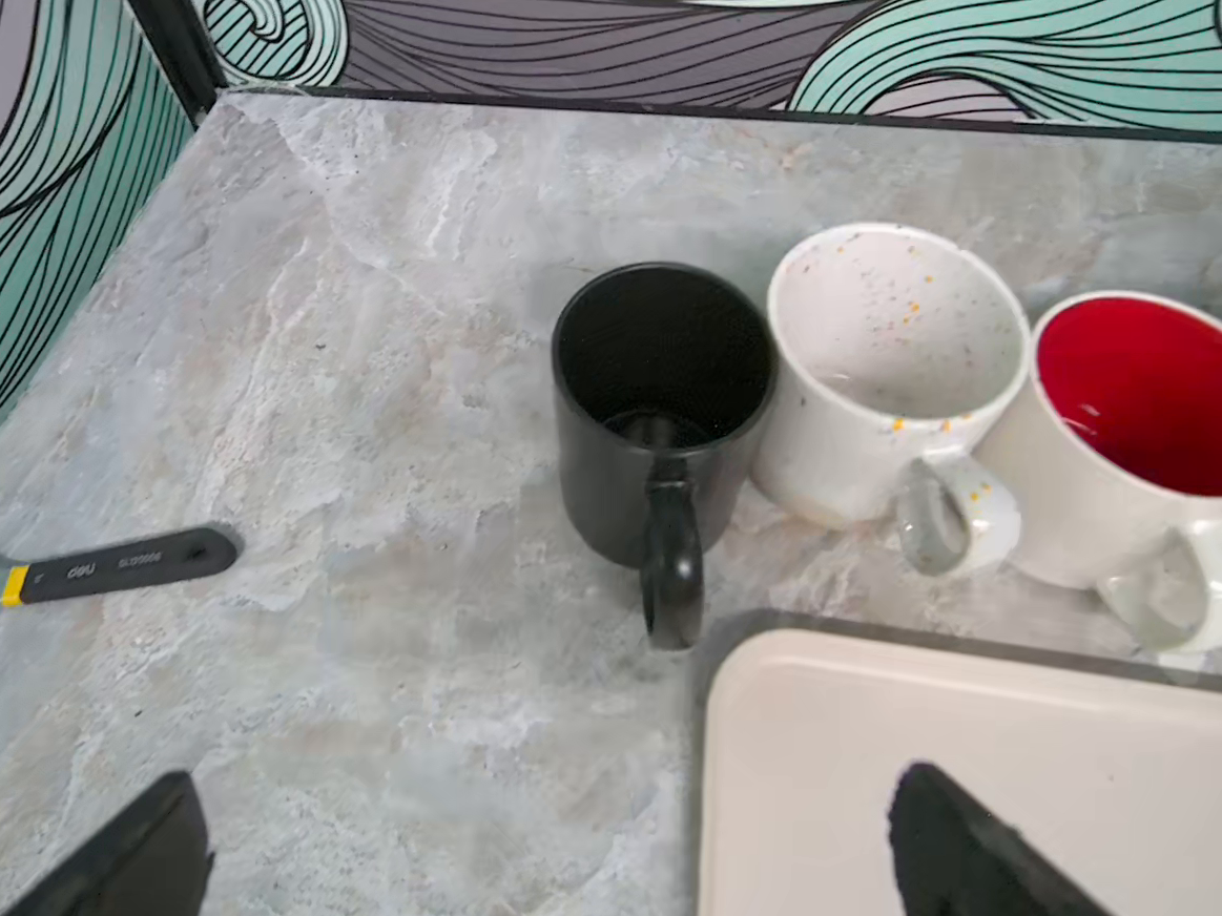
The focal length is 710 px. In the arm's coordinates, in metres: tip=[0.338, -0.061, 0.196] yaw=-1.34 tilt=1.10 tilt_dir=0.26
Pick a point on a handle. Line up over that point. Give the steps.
Handle: at (674, 577)
Going straight down, the gripper lands at: (573, 898)
Offset right in the image ≈ 0.038 m
Offset up in the image ≈ 0.077 m
Image right, in the arm's axes = (cos(yaw), sin(yaw)) = (cos(-1.34), sin(-1.34)) = (0.229, -0.973)
Image up, in the arm's axes = (-sin(yaw), cos(yaw)) = (0.973, 0.229)
Move = offset right × image right + offset up × image up = 0.038 × (0.229, -0.973) + 0.077 × (0.973, 0.229) = (0.084, -0.019) m
New position = tip + move = (0.338, -0.061) + (0.084, -0.019) = (0.422, -0.080) m
Length of the move = √(0.084² + (-0.019)²) = 0.086 m
Lined up to begin with (within 0.02 m)? 0.086 ≥ 0.02, so no
